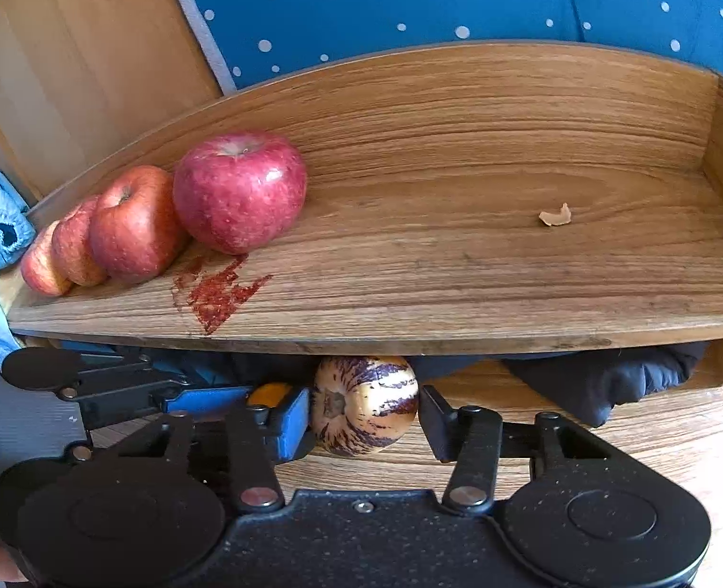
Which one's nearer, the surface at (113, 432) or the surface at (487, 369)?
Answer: The surface at (487, 369)
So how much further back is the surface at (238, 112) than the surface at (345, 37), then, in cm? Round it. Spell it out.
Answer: Three centimetres
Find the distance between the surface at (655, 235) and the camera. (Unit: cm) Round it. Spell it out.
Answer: Twelve centimetres
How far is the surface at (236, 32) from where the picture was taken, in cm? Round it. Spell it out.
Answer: Fourteen centimetres
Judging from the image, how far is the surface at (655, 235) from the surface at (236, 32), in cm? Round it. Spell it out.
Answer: Twenty-two centimetres
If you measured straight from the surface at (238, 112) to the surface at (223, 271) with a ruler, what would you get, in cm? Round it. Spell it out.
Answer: Nine centimetres
